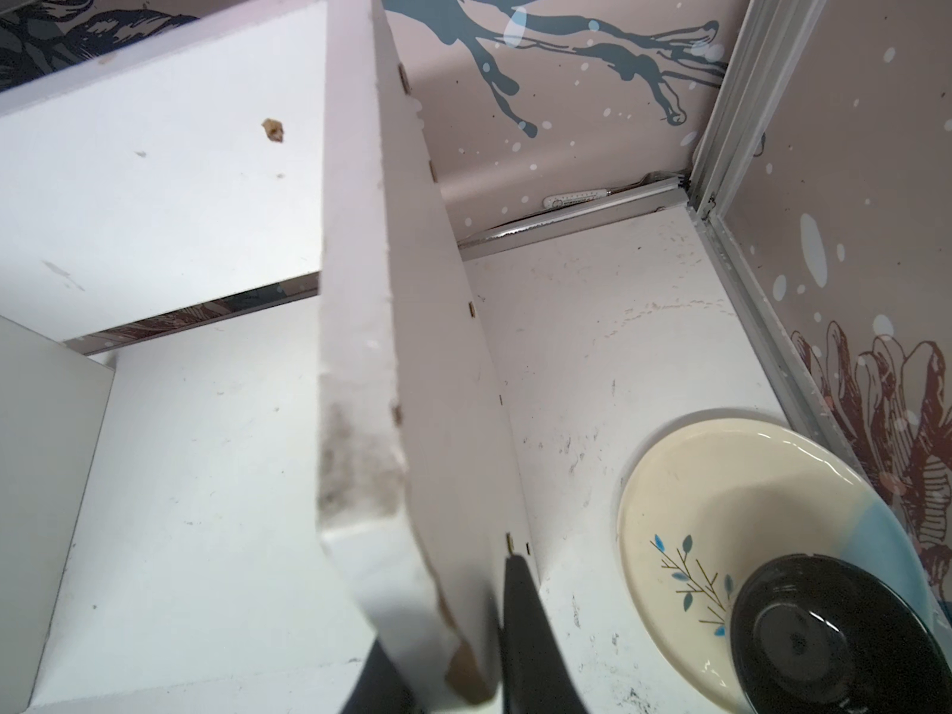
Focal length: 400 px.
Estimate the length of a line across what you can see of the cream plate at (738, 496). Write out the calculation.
True size ≈ 20.6 cm
Edges: (636, 606), (875, 494)
Size in pixels = √((875 − 636)² + (606 − 494)²) = 264 px
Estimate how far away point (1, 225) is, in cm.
14.9
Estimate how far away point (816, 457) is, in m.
0.339
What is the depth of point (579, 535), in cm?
36.3
